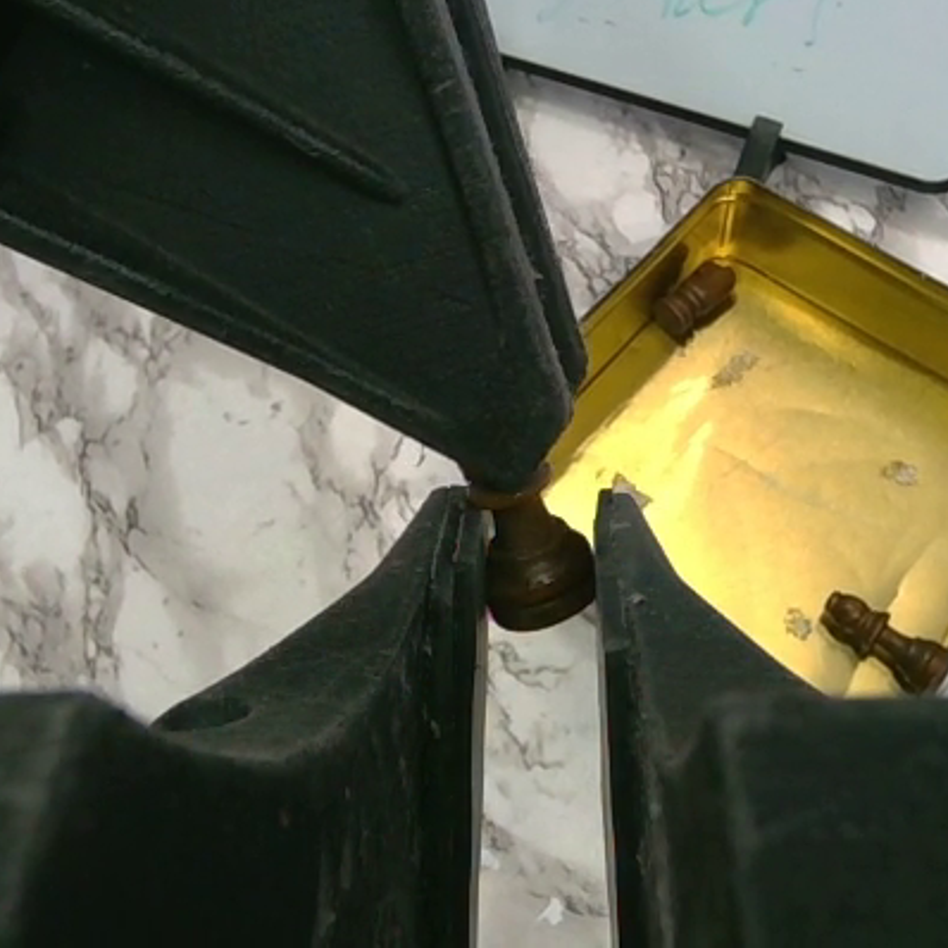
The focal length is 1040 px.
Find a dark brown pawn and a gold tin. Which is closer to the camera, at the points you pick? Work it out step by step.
Dark brown pawn: at (858, 625), depth ≈ 35.6 cm
Gold tin: at (844, 446), depth ≈ 40.9 cm
Compare the depths: 35.6 < 40.9
Closer: dark brown pawn
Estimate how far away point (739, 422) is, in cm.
41.7
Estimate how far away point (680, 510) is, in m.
0.396
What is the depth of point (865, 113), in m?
0.455
